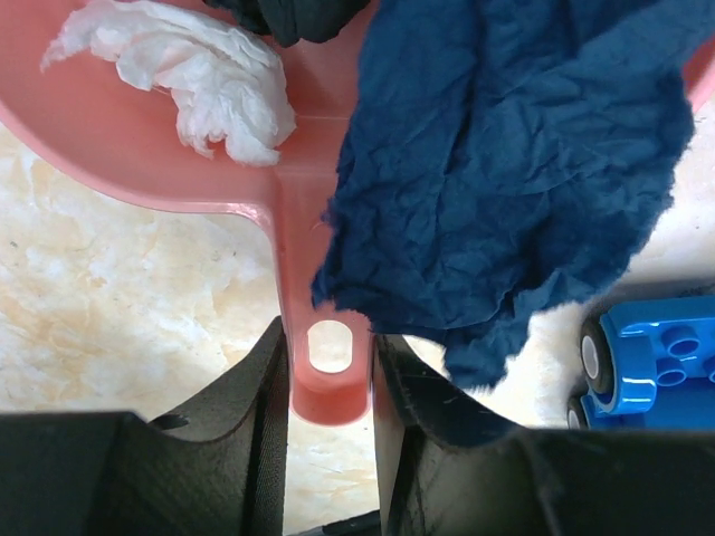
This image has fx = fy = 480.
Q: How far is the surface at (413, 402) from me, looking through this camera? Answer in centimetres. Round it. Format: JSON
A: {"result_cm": 9}
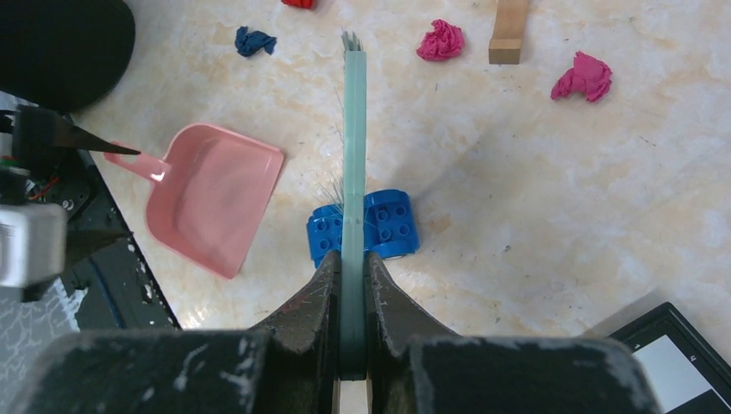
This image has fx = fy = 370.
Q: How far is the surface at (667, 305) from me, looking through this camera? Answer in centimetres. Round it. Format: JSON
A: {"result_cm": 24}
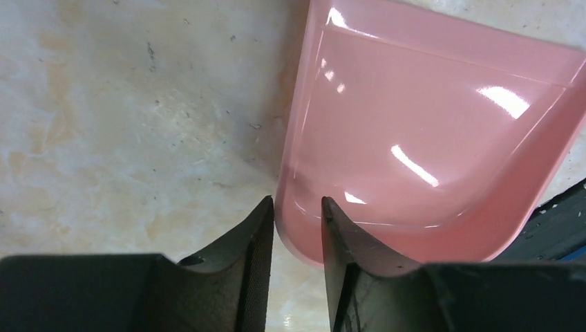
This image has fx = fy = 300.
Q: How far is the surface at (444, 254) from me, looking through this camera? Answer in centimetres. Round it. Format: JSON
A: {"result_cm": 18}
